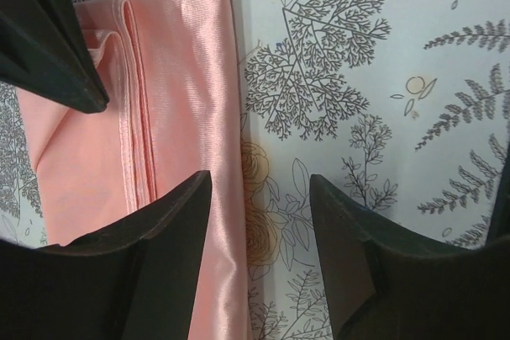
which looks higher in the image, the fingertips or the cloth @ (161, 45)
the cloth @ (161, 45)
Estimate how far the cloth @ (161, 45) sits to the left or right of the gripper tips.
left by 2.0 inches
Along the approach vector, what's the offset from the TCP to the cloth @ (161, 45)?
2.5 inches
